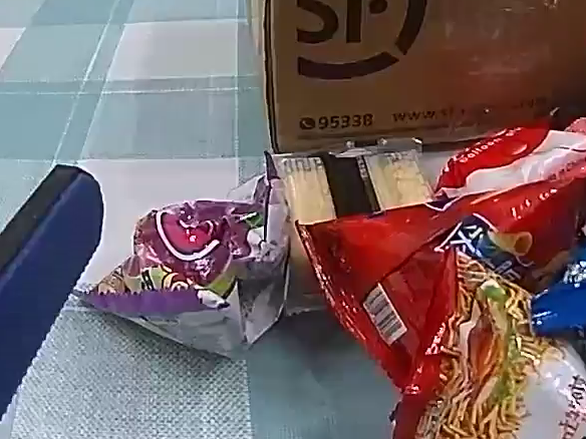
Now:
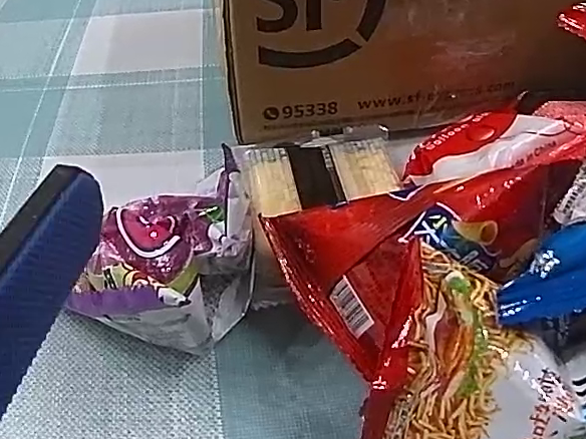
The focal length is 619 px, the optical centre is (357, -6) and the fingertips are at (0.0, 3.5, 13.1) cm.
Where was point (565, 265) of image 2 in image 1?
out of view
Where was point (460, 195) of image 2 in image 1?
[496, 207]
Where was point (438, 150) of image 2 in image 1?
[472, 163]
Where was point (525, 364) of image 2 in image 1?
[556, 372]
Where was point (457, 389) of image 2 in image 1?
[489, 395]
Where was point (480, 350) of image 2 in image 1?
[513, 357]
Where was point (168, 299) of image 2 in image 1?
[207, 301]
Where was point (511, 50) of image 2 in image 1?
[544, 66]
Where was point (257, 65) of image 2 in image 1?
[296, 75]
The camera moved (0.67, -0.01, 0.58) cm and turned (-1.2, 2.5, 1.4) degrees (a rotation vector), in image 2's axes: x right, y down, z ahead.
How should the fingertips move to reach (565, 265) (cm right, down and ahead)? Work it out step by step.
Same point in image 1: out of view, so can't triangulate
Depth ~ 17.7 cm
Right of the camera ~ 6.7 cm
Down from the camera ~ 8.7 cm
From the fingertips = (right, down, depth) - fingertips = (6.7, 8.7, 17.7) - (0.0, 3.5, 13.1) = (6.7, 5.2, 4.6) cm
Between the fingers? no
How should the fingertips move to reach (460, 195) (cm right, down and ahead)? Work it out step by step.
Same point in image 1: (496, 207)
Lens distortion: too large to triangulate
Depth ~ 22.6 cm
Right of the camera ~ 3.9 cm
Down from the camera ~ 7.7 cm
From the fingertips = (right, down, depth) - fingertips = (3.9, 7.7, 22.6) - (0.0, 3.5, 13.1) = (3.9, 4.2, 9.5) cm
Between the fingers? no
